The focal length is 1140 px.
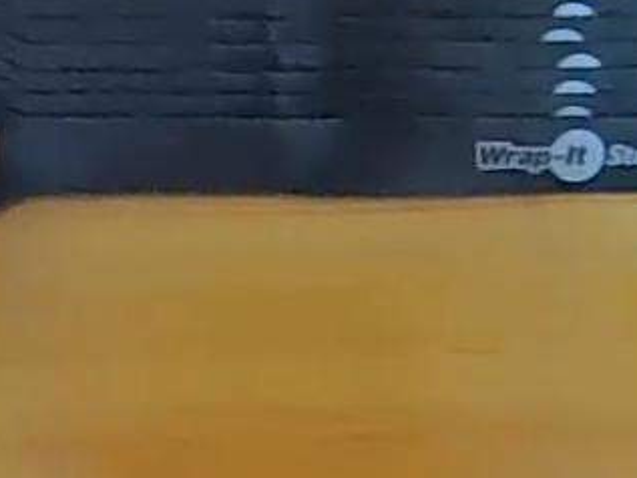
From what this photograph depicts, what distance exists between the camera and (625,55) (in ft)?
0.94

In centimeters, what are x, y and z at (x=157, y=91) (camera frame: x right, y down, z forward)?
(-4.0, -3.7, 28.4)

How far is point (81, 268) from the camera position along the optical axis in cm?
28.9

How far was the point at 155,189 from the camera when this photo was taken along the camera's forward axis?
291 mm

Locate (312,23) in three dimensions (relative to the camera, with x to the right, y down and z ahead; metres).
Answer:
(-0.001, -0.055, 0.288)

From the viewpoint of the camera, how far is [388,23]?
28.9 cm

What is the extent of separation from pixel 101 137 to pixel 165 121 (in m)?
0.02

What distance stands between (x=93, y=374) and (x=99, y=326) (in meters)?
0.01

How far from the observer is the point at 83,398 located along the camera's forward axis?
0.29m

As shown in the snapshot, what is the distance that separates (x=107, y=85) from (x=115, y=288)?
0.05 metres

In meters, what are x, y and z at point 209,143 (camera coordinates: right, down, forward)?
(-0.028, -0.024, 0.289)

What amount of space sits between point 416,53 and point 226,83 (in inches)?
1.91

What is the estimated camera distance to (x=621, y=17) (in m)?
0.29

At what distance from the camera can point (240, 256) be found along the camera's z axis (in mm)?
297

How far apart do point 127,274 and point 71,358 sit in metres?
0.03

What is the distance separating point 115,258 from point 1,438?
54 mm

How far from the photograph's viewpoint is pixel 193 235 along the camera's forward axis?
0.29 meters

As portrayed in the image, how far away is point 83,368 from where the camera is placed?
0.29m
